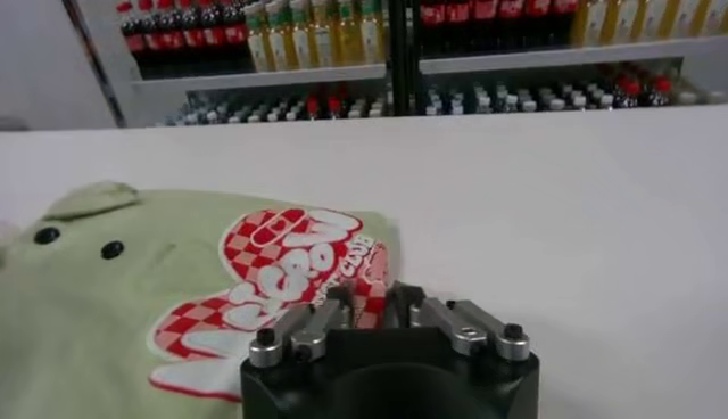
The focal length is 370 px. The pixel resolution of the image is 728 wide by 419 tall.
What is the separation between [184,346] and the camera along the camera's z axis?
216mm

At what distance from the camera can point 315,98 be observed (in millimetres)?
1266

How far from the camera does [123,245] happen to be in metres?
0.308

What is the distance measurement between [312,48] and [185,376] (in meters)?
1.131

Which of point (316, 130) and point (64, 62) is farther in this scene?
point (64, 62)

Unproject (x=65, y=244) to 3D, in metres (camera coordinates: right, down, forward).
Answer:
(-0.261, 0.028, 0.318)

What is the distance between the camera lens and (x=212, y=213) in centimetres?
33.0

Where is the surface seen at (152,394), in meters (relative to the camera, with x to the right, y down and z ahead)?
(-0.114, 0.097, 0.196)

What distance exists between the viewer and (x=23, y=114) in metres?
2.159

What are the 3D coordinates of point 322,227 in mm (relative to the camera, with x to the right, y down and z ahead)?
(-35, 12, 285)

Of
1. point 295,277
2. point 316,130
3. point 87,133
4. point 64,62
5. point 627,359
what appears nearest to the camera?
point 627,359

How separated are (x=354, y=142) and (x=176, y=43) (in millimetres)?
1088

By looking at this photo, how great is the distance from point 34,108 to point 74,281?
2584 mm

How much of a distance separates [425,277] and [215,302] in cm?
14.1

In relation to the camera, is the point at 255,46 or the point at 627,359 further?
the point at 255,46

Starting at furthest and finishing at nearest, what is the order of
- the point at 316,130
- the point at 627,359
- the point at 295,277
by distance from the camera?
the point at 316,130
the point at 295,277
the point at 627,359

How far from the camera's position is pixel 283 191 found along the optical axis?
0.364 m

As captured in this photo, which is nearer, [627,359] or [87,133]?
[627,359]

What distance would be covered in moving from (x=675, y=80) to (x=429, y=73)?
2.211ft

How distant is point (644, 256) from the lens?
0.797 feet

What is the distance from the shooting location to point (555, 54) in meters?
1.009

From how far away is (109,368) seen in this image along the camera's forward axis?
21.7cm

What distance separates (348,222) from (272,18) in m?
1.061
